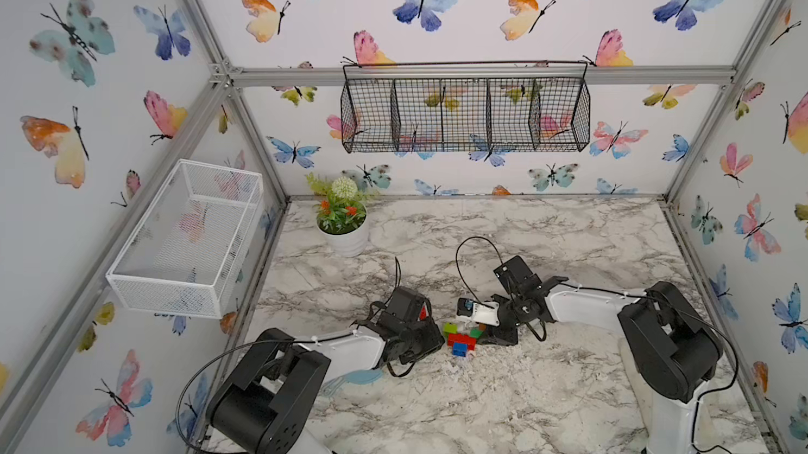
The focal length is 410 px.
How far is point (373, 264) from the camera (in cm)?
108.3
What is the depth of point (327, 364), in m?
0.490
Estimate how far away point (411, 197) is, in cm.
126.7
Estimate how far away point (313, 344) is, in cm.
52.8
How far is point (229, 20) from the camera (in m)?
0.878
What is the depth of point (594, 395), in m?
0.866
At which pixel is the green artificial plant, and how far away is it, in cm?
(341, 208), 98.8 cm
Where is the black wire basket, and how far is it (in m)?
(471, 105), 0.990 m
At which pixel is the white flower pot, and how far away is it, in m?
(347, 243), 1.046 m
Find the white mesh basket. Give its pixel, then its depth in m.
(193, 240), 0.884 m
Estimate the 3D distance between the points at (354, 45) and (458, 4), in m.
0.249
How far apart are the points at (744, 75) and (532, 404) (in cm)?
87.8
